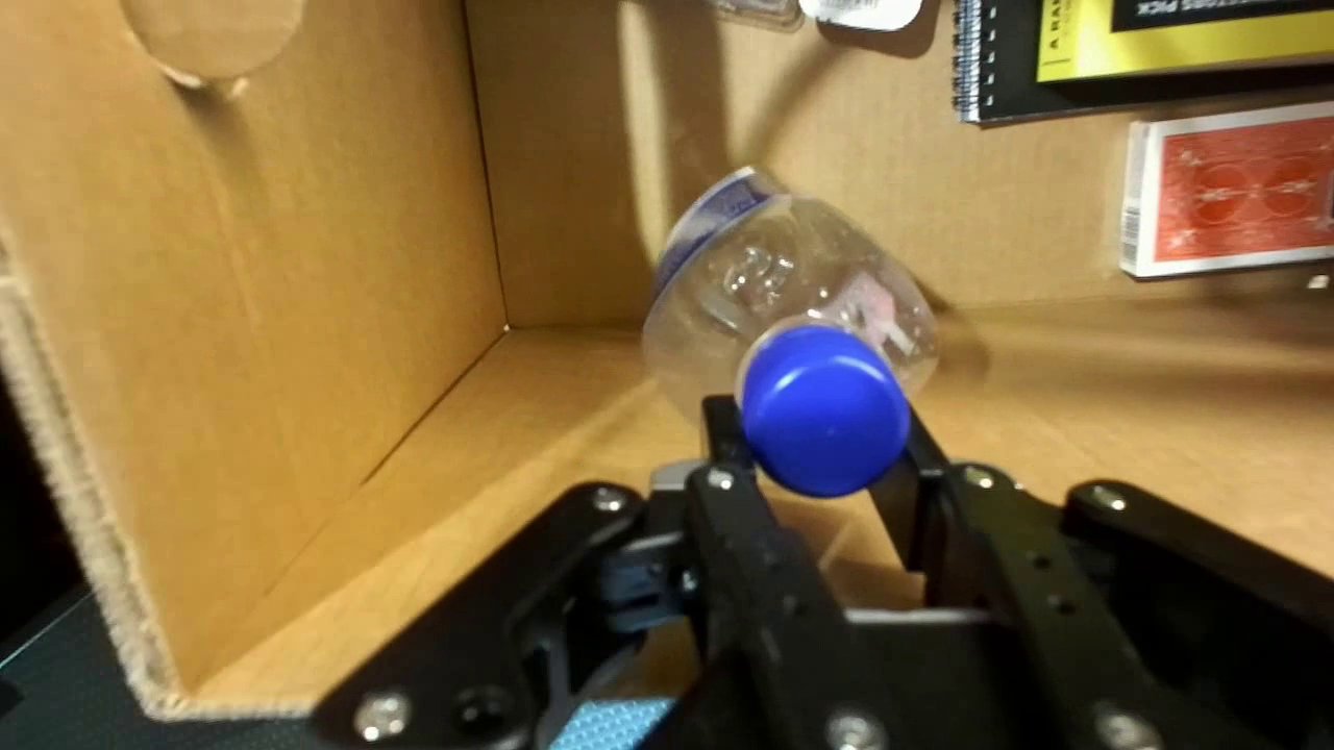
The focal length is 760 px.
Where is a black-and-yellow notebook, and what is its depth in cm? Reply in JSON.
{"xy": [1167, 53], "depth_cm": 28.6}
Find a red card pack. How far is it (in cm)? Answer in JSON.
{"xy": [1240, 193], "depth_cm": 32.5}
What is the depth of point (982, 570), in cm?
10.1
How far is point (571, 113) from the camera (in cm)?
34.0
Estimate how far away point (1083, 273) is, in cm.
35.6
